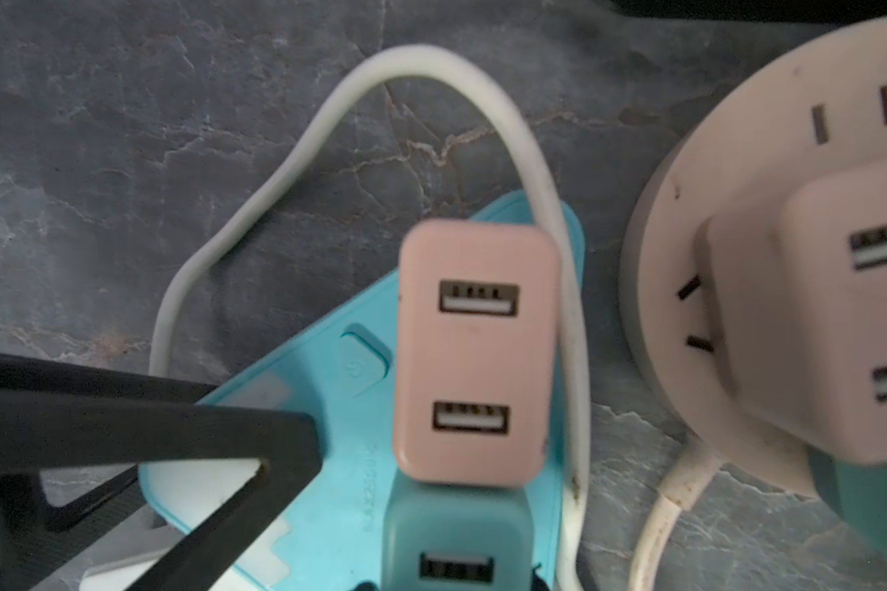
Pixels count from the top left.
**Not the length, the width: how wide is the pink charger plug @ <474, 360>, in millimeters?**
about 27 mm

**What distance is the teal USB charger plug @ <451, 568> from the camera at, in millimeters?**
about 79 mm

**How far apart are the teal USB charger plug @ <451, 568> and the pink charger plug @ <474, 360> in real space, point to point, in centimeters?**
about 3.4 cm

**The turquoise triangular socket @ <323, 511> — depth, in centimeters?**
about 12.5 cm

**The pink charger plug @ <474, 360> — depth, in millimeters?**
about 77 mm

